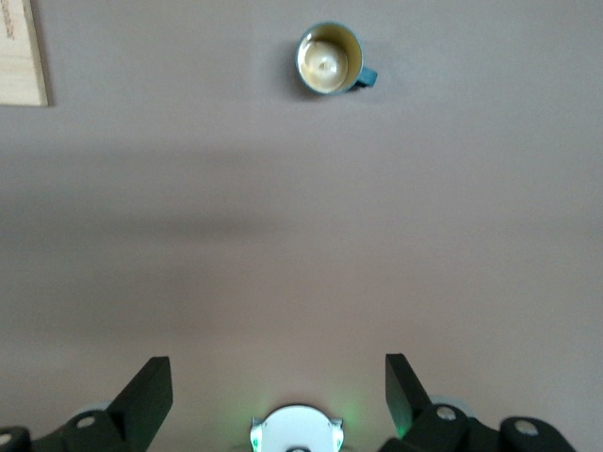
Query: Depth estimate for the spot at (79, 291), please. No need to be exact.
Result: 63 cm
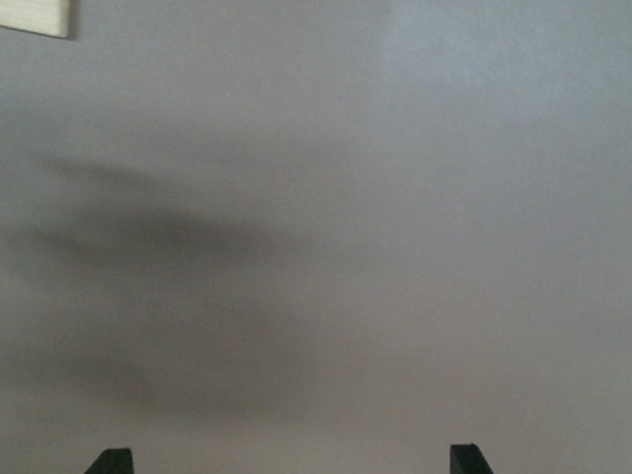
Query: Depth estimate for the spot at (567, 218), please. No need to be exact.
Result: 53 cm
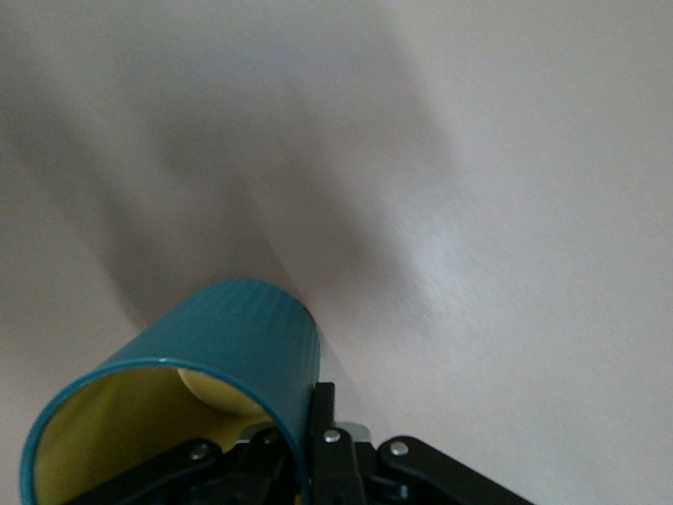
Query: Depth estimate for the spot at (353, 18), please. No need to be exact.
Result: 17 cm
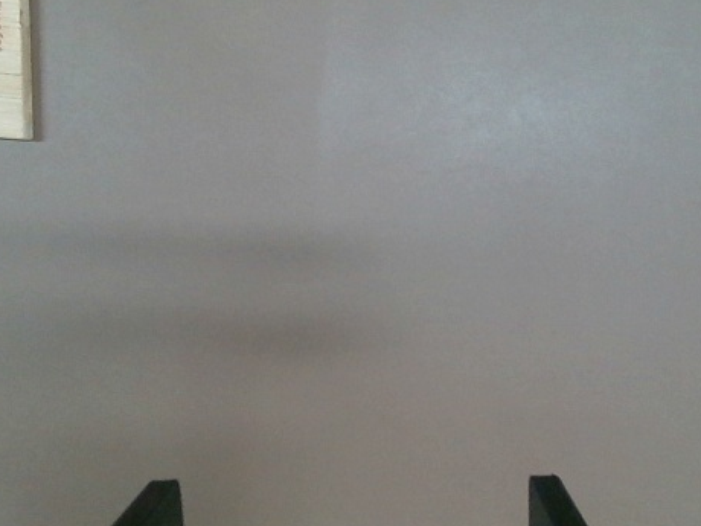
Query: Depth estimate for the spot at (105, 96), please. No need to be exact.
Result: 63 cm
